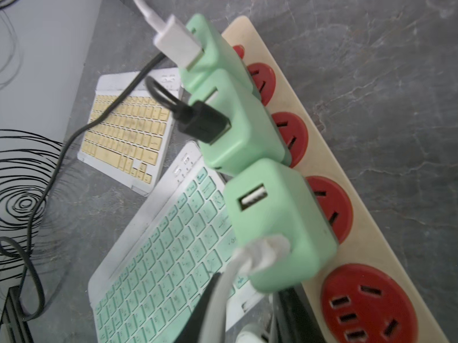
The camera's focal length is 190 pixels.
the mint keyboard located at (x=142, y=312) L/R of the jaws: Left
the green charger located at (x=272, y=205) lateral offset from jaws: Right by 0.7 cm
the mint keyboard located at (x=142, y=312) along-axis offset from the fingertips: 5.2 cm
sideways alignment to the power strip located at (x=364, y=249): Right by 5.3 cm
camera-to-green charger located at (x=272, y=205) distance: 6.5 cm
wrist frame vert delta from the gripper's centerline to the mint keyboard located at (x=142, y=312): Down by 12.0 cm
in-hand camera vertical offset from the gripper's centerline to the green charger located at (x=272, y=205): Up by 5.0 cm
